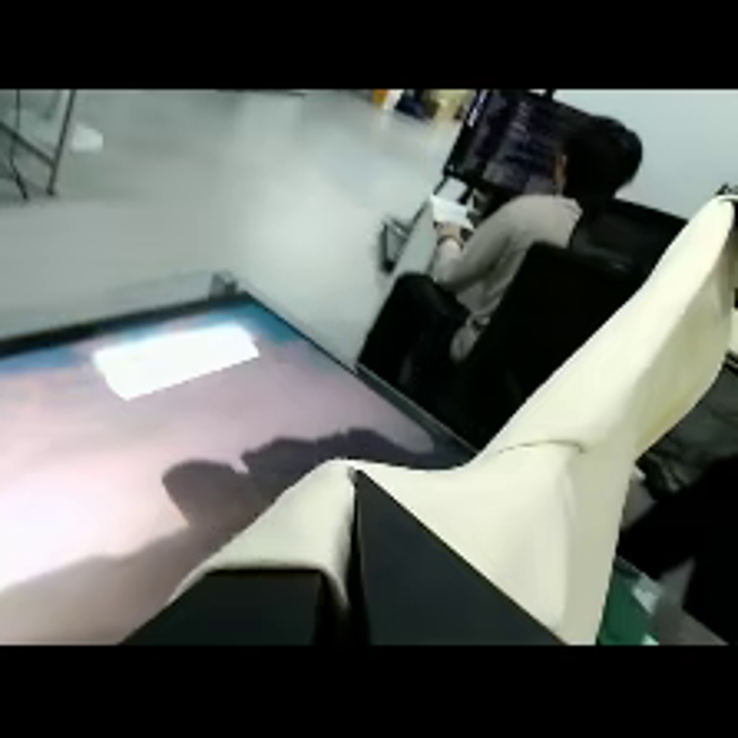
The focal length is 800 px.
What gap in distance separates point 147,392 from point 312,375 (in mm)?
325

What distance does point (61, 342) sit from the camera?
1.206 metres

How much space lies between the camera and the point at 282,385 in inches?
53.01

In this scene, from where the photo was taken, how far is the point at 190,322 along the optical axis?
4.601 ft

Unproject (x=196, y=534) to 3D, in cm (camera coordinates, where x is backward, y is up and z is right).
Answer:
(-98.1, -20.6, -21.4)

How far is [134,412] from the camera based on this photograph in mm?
1135

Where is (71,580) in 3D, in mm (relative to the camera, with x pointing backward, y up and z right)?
(-849, -230, -323)

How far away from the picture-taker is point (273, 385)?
1333mm

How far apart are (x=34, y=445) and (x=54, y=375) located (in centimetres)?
16.3

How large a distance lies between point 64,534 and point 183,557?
5.48 inches

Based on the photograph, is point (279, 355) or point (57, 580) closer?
point (57, 580)

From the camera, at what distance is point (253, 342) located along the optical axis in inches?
56.15

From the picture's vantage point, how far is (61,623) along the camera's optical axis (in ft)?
2.650

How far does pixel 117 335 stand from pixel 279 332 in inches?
12.67

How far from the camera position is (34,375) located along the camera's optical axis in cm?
111.6

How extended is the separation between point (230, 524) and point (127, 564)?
6.21 inches

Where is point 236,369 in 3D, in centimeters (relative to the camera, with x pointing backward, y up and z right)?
(-133.2, 0.0, -22.3)

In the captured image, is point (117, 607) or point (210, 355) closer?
point (117, 607)

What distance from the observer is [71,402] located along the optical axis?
1.099 m

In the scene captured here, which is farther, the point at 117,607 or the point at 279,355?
the point at 279,355

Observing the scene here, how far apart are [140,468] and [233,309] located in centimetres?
52.6
